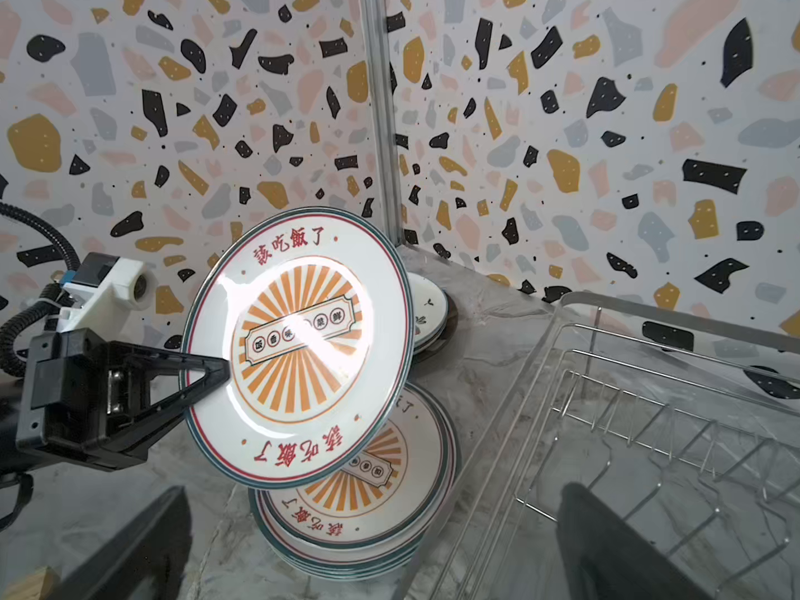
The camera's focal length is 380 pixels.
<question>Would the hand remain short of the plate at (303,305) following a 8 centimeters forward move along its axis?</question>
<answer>yes</answer>
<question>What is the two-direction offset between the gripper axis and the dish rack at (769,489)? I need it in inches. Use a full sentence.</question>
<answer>To line the gripper up with the dish rack at (769,489) in its own frame, it should move 13.4 inches right and 7.9 inches down.</answer>
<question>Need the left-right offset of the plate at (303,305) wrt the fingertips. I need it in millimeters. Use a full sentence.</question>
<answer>Lining my fingers up with the plate at (303,305) takes a sideways move of 49 millimeters left.</answer>
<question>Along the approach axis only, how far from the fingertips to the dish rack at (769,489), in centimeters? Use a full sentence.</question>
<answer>Projected onto the approach axis, the distance from the fingertips to the dish rack at (769,489) comes to 14.9 centimeters.</answer>
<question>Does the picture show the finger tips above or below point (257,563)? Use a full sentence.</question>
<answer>The finger tips appear above point (257,563) in the picture.</answer>
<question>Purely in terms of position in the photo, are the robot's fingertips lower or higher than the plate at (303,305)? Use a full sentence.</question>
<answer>In the photo, the robot's fingertips appear lower than the plate at (303,305).</answer>
